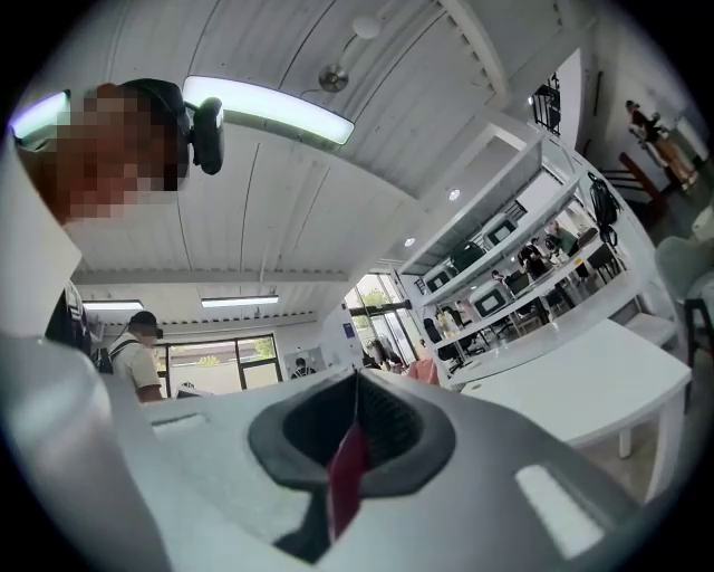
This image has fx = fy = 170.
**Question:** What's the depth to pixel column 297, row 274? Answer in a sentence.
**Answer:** Measured from the camera, pixel column 297, row 274 is 2.89 m away.

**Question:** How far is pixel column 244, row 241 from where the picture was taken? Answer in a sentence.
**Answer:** Pixel column 244, row 241 has a depth from the camera of 1.95 m.

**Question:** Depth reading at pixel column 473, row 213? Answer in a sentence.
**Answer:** The z-distance from the camera to pixel column 473, row 213 is 1.32 m.

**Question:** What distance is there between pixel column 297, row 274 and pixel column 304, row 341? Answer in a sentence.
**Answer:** The direct distance between pixel column 297, row 274 and pixel column 304, row 341 works out to 2.13 m.

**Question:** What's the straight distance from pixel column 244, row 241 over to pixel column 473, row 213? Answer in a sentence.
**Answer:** Pixel column 244, row 241 and pixel column 473, row 213 sit about 2.64 m from each other.

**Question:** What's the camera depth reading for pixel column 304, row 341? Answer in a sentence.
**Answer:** The estimated depth of pixel column 304, row 341 from the camera is 4.19 m.

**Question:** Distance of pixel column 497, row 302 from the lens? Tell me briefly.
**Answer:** The camera depth at pixel column 497, row 302 is 1.14 m.

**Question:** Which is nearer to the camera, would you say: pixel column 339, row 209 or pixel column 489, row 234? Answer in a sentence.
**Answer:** Of pixel column 489, row 234 and pixel column 339, row 209, the one nearer the lens is pixel column 489, row 234.

